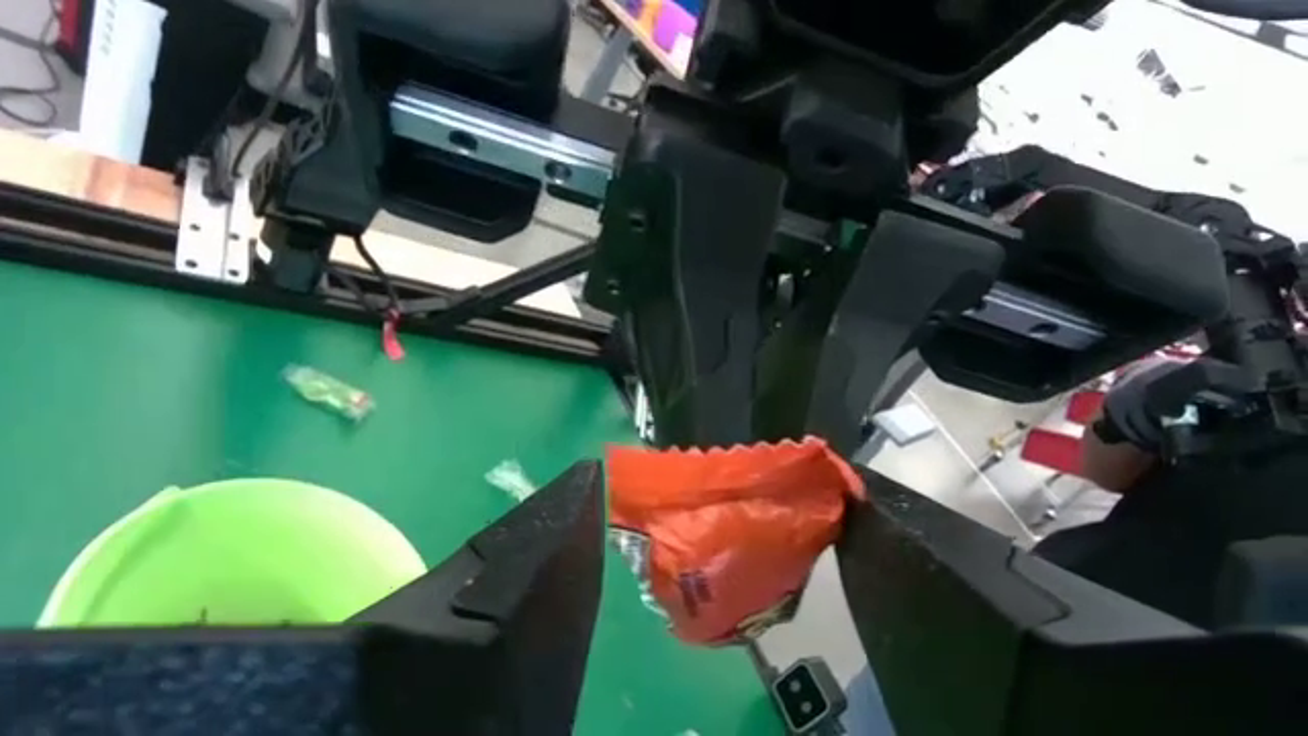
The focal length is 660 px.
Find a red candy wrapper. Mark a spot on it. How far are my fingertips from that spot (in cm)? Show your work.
Where the fingertips would meet: pixel (721, 490), depth ≈ 11.0 cm
Red candy wrapper: pixel (732, 512), depth ≈ 9.1 cm
Ahead = object depth - fingertip depth = 9.1 - 11.0 = -1.9 cm
Right of the fingertips ≈ 0.0 cm
Down from the fingertips ≈ 0.0 cm
Distance = sqrt(ahead^2 + right^2 + down^2) = sqrt((-1.9)^2 + 0.0^2 + 0.0^2) = 1.9 cm
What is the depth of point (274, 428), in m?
0.492
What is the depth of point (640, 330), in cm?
14.4
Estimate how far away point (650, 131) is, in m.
0.122
